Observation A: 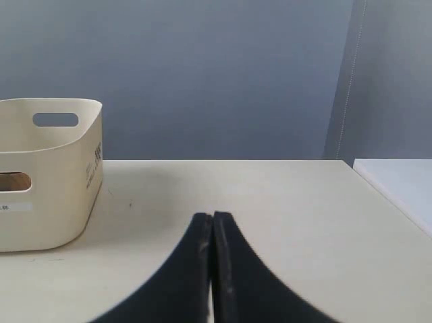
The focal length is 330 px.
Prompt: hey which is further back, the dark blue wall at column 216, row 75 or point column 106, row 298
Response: dark blue wall at column 216, row 75

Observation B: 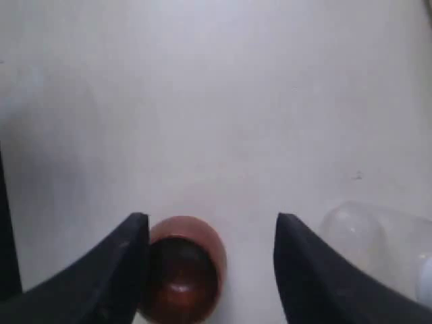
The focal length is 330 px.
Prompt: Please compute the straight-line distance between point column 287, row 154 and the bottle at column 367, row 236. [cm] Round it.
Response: 10

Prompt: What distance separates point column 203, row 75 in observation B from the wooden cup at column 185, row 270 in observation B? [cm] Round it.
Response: 18

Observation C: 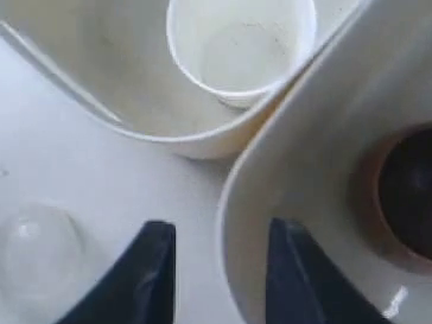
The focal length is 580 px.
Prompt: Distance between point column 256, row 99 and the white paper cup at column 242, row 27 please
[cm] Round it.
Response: 8

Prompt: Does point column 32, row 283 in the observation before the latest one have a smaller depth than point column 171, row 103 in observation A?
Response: yep

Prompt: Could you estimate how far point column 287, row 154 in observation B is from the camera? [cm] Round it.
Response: 31

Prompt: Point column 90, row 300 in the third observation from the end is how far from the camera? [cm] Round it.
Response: 36

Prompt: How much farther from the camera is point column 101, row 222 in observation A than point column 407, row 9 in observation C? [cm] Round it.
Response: 21

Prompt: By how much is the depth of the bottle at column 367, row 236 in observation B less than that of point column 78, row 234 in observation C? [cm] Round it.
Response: 6

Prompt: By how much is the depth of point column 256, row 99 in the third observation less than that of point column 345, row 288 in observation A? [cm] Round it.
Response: 9

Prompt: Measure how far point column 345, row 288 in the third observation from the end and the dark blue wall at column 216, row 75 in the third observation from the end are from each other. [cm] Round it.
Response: 68

